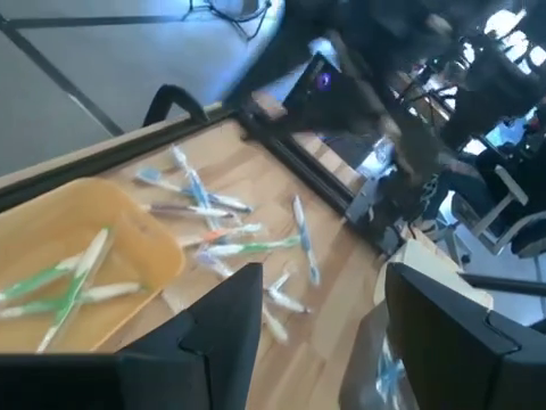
Question for the scene: gripper goes 300 millimetres ahead in its facing direction — is the yellow tray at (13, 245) still beyond it? Reply YES or NO. NO
From the wrist camera view, is the yellow tray on the gripper's left side? Reply YES or NO. YES
